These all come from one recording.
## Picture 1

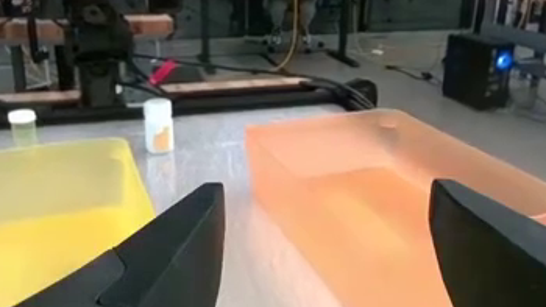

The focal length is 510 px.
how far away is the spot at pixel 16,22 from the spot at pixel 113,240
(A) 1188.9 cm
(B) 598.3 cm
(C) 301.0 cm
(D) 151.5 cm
D
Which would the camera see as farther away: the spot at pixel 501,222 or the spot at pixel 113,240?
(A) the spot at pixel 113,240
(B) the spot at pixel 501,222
A
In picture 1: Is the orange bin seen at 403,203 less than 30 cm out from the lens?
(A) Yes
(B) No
B
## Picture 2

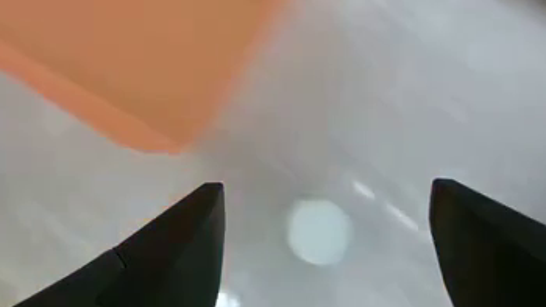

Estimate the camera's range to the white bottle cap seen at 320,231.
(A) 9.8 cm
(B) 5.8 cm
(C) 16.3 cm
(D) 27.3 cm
D
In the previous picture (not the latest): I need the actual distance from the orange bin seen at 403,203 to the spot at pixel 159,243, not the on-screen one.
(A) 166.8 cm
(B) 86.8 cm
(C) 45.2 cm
C
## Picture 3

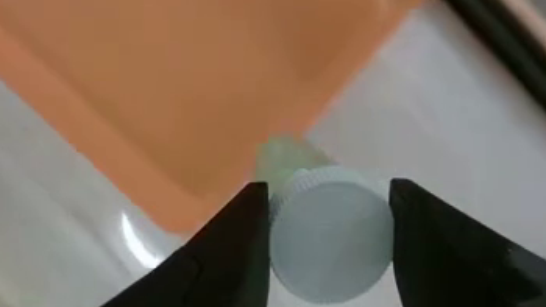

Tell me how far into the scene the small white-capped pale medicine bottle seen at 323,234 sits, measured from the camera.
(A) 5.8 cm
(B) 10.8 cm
B
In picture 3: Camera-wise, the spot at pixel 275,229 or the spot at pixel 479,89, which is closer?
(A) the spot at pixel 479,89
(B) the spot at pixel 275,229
B
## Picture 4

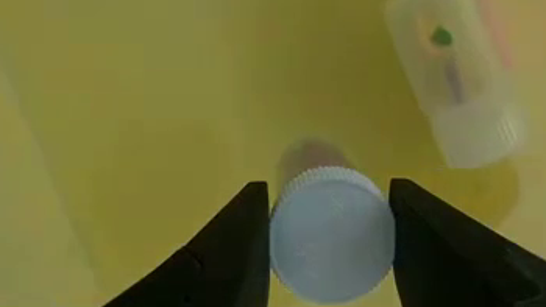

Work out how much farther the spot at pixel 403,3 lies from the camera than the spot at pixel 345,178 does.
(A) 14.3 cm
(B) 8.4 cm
B
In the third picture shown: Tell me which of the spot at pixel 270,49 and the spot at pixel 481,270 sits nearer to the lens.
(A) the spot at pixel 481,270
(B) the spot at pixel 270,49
A
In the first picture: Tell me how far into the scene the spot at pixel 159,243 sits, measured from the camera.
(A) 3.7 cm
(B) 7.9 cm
B
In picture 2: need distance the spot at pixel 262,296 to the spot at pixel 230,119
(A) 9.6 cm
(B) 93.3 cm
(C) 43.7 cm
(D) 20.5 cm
A
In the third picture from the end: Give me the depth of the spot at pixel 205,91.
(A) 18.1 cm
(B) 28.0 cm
B
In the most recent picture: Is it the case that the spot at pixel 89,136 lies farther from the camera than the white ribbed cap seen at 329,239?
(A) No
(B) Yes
B
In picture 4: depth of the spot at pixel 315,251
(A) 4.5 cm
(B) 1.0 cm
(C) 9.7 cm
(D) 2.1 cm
C
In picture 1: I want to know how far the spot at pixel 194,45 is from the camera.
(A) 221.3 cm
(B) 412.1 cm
B
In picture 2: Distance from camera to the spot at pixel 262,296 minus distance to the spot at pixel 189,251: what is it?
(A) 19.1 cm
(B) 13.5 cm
A
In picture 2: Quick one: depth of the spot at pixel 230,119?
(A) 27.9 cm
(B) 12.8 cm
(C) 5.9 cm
A
